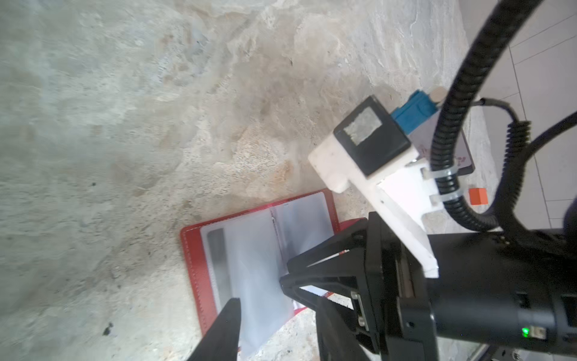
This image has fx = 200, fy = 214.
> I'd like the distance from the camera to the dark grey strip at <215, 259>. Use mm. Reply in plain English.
The dark grey strip at <215, 259> has a depth from the camera of 170 mm.
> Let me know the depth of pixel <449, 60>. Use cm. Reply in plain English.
The depth of pixel <449, 60> is 42.9 cm.
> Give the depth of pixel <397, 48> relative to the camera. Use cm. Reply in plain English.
The depth of pixel <397, 48> is 34.0 cm.
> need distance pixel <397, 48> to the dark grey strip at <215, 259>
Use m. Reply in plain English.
The distance from pixel <397, 48> to the dark grey strip at <215, 259> is 0.414 m.
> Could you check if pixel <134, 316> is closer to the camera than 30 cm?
Yep
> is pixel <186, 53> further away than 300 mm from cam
Nope
